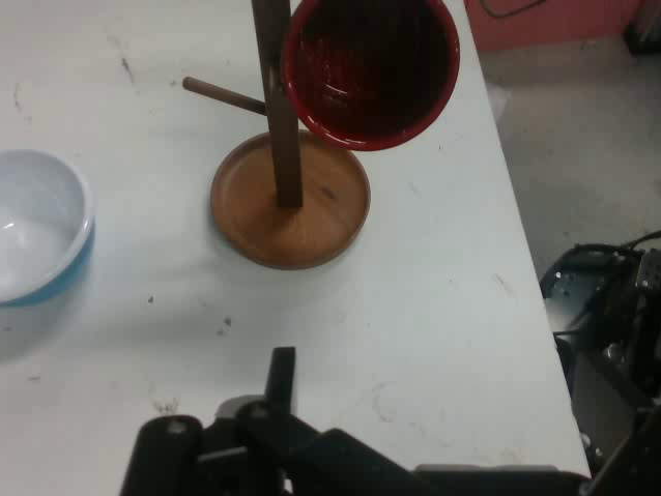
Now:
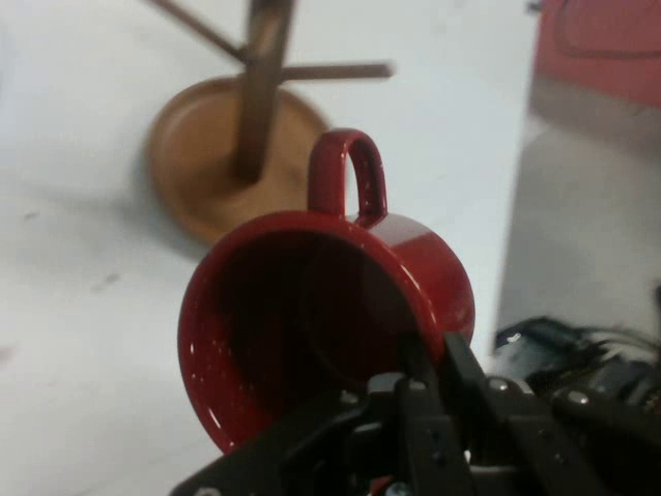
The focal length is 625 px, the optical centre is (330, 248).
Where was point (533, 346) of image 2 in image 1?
[576, 277]
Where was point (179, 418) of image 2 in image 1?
[318, 400]
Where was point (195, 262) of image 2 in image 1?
[280, 283]
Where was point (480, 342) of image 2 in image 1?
[523, 259]
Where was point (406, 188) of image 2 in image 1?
[416, 168]
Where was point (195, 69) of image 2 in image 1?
[220, 146]
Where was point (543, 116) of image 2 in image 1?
[502, 86]
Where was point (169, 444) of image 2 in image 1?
[319, 422]
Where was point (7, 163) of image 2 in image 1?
[113, 266]
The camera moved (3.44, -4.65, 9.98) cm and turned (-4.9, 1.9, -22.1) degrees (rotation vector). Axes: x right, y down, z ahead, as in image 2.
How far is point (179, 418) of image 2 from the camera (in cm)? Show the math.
In image 1: (318, 400)
Lens distortion: small
Without the rotation = (318, 400) rotated by (4.9, -1.9, 22.1) degrees = (253, 327)
Shift in y = 327 − 418 = -91 px
Pixels from centre = 327 − 248 = 79 px
Depth = (focal length × move down − pixels from centre × move ahead) / shift = (625 × (-4.65) − 79 × 9.98) / (-91) = (-2906.25 − 788.42) / (-91) = -3694.67 / (-91) = 40.6 cm
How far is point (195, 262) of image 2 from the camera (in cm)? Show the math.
In image 1: (280, 283)
Lens distortion: small
Without the rotation = (280, 283) rotated by (4.9, -1.9, 22.1) degrees = (260, 205)
Shift in x = 260 − 195 = 65 px
Pixels from centre = 260 − 330 = -70 px
Depth = (focal length × move right − pixels from centre × move ahead) / shift = (625 × 3.44 − (-70) × 9.98) / 65 = (2150 − (-698.6)) / 65 = 2848.6 / 65 = 43.8 cm
